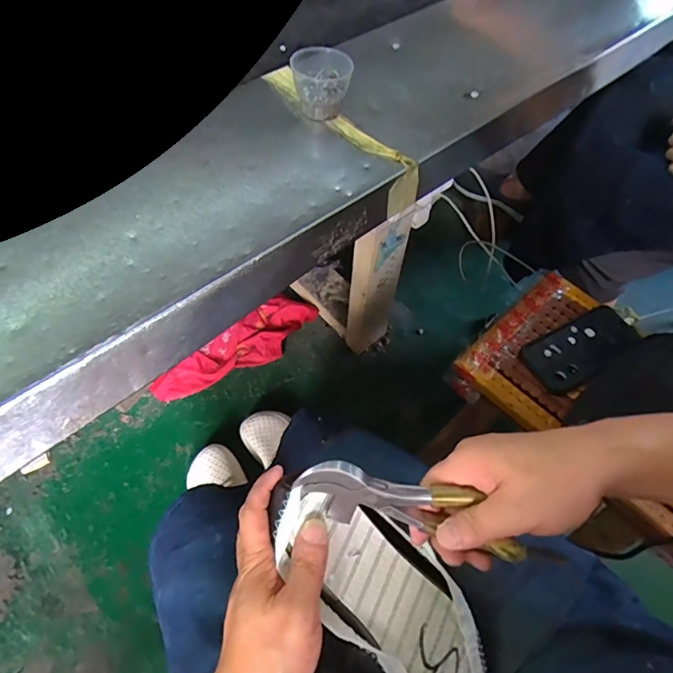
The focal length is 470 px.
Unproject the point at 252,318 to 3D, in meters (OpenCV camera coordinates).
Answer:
(-0.212, -0.045, 1.174)

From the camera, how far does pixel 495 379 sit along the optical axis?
63.0cm

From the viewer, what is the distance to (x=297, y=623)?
28.5cm

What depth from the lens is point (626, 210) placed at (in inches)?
31.35

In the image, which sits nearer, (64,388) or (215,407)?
(64,388)

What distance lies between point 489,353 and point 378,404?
1.738 ft

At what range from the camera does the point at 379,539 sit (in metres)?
0.352

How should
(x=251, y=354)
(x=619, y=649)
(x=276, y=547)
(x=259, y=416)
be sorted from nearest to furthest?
1. (x=276, y=547)
2. (x=619, y=649)
3. (x=259, y=416)
4. (x=251, y=354)

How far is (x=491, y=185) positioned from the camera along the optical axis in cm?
132.8

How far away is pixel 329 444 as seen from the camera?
52.7 centimetres

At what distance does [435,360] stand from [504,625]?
0.858 m

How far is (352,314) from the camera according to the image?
1.022 metres

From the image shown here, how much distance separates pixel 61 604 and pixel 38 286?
0.785m

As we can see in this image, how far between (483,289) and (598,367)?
73.9 cm

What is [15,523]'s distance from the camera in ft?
3.130

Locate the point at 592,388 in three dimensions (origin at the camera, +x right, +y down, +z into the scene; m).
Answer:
(0.338, 0.069, 0.614)

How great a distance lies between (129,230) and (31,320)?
0.111m

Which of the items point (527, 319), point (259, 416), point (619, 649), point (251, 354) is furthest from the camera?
point (251, 354)

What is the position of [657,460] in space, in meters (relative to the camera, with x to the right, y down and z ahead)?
(0.191, 0.074, 0.277)

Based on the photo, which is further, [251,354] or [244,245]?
[251,354]

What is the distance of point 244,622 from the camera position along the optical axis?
28.9 cm

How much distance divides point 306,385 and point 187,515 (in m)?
0.674

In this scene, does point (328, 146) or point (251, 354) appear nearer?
point (328, 146)
